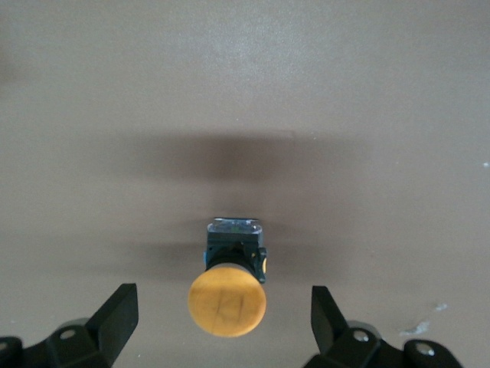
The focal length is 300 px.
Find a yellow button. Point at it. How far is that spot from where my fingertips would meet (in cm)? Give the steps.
Where the fingertips would meet: at (227, 293), depth ≈ 16.4 cm
Yellow button: at (227, 302), depth ≈ 13.9 cm
Ahead = object depth − fingertip depth = 13.9 − 16.4 = -2.5 cm
Right of the fingertips ≈ 0.1 cm
Down from the fingertips ≈ -0.5 cm
Straight-line distance = √(ahead² + right² + down²) = √((-2.5)² + 0.1² + (-0.5)²) = 2.6 cm
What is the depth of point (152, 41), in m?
0.182
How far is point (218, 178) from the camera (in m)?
0.205
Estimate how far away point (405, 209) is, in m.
0.208
